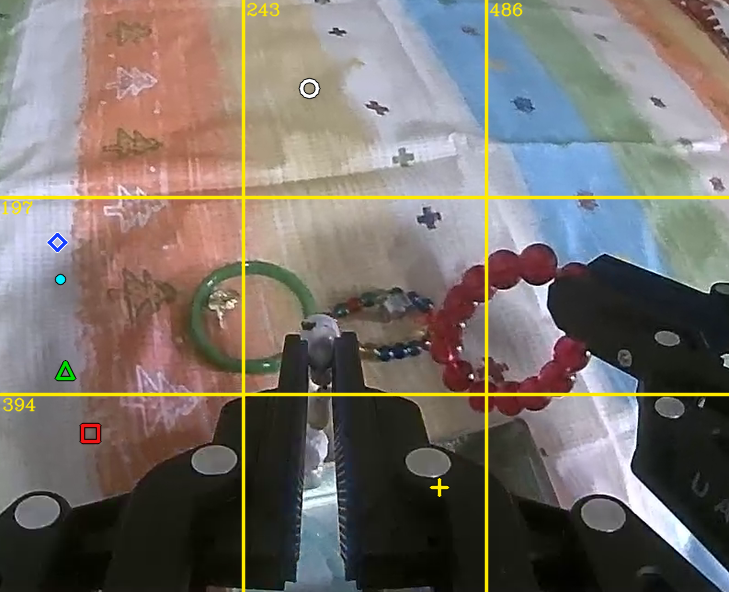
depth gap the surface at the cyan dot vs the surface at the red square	4.1 cm.
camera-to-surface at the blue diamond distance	31.2 cm.
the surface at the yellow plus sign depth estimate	7.8 cm.
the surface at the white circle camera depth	42.6 cm.
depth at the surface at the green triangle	27.4 cm.
